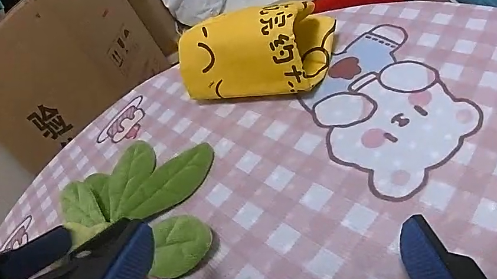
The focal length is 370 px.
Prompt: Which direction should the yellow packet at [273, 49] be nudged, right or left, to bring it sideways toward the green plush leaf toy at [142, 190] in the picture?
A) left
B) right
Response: A)

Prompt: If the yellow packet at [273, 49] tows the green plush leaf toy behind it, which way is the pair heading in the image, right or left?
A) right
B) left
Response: A)

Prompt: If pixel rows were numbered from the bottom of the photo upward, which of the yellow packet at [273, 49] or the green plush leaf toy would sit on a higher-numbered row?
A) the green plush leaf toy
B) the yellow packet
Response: B)

